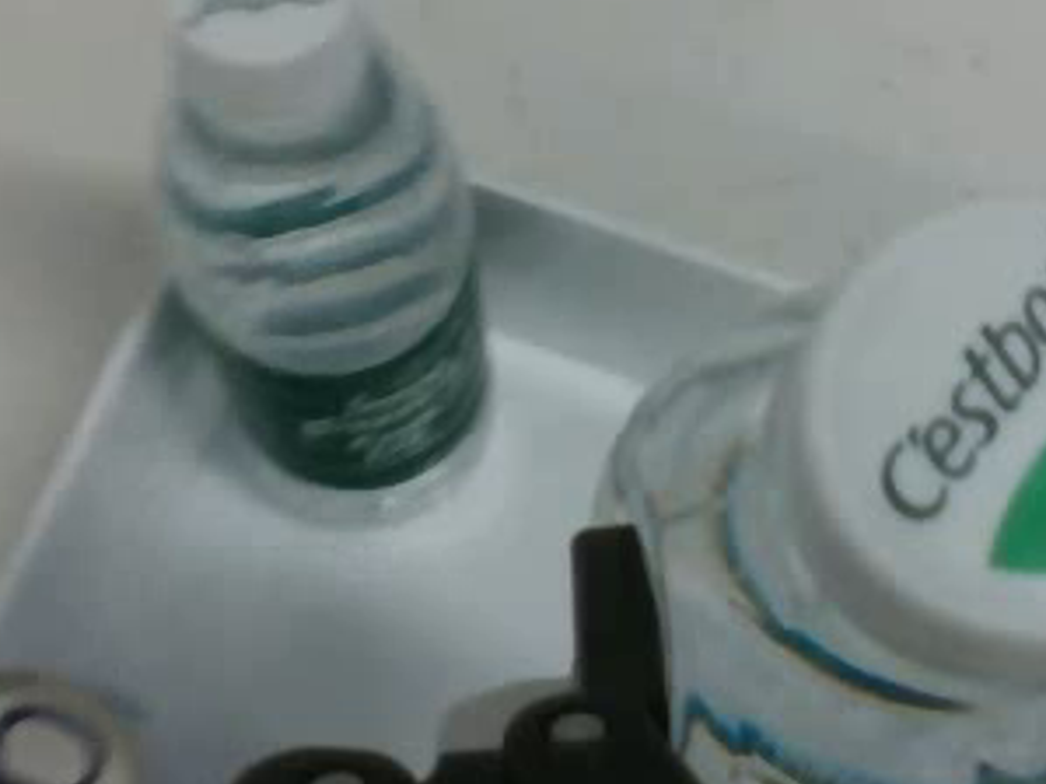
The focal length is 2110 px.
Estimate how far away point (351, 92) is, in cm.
35.7
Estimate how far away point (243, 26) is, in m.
0.34
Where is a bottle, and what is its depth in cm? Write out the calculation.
Pixel: (316, 194)
Endpoints: (164, 230), (471, 201)
Apparent size = √((471 − 164)² + (230 − 201)²) = 308 px
True size ≈ 5.8 cm
Distance = focal length × true size / apparent size = 2110 × 5.8 / 308 = 39.7 cm
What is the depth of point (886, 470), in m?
0.14
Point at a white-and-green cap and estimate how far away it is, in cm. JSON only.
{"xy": [1023, 421], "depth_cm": 14.4}
